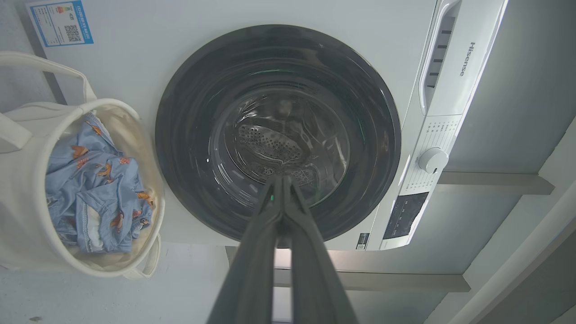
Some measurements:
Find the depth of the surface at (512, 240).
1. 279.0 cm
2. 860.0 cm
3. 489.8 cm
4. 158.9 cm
4
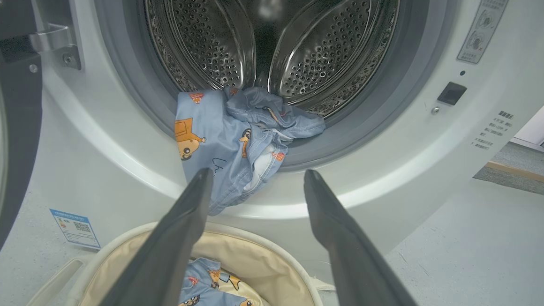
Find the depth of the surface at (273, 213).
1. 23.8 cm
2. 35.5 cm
2
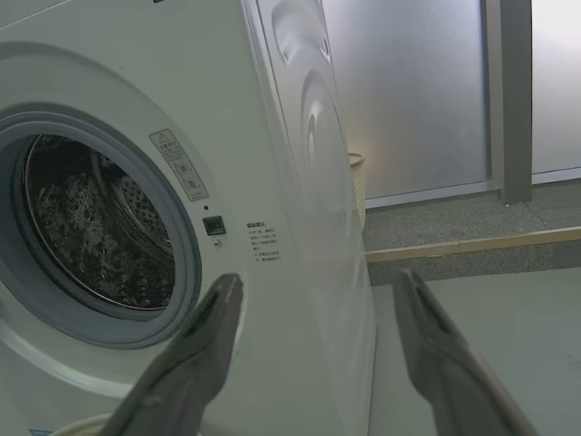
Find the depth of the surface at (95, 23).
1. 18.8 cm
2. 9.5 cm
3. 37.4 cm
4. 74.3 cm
3
